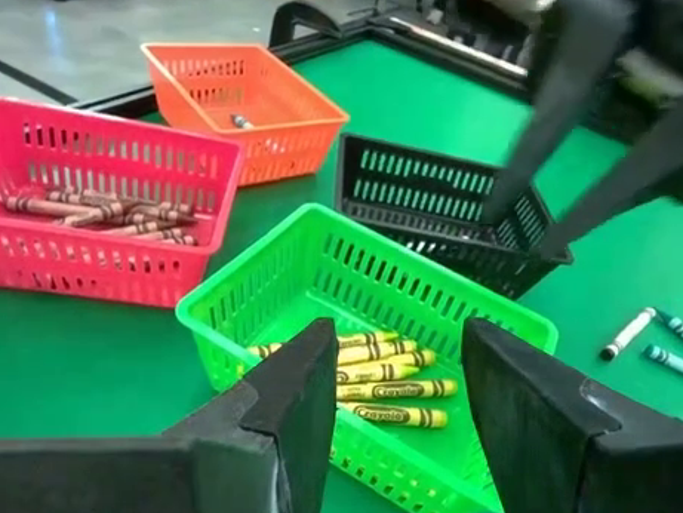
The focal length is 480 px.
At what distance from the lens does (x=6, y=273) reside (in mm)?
240

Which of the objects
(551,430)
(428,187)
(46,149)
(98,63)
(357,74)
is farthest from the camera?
(98,63)

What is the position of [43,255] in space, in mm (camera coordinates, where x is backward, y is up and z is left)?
(-231, 0, 141)

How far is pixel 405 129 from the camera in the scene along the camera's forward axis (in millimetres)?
509

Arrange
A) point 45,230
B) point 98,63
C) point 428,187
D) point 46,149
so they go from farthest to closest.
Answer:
1. point 98,63
2. point 428,187
3. point 46,149
4. point 45,230

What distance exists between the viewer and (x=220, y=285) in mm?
213

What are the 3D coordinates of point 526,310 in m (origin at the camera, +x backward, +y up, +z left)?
(-0.243, -0.028, -0.095)

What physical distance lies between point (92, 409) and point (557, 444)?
21.1 centimetres

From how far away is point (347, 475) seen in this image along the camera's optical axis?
0.216 metres

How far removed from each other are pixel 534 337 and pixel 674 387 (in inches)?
5.88

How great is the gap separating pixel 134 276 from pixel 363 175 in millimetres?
193

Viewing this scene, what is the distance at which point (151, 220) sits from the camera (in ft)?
0.993

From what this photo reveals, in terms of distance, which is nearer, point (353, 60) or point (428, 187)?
point (428, 187)

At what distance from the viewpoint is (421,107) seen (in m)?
0.569

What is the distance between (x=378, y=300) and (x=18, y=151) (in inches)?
9.37

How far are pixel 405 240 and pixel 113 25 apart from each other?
94.01 inches

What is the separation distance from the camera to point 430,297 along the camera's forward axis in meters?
0.262

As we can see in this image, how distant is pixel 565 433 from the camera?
2.45 inches

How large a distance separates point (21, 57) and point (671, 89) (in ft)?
7.099

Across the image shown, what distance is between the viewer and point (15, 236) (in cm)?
22.1

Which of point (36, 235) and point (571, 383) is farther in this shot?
point (36, 235)

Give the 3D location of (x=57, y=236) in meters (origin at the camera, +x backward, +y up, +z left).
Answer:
(-0.221, 0.009, 0.129)

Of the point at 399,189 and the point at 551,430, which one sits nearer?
the point at 551,430
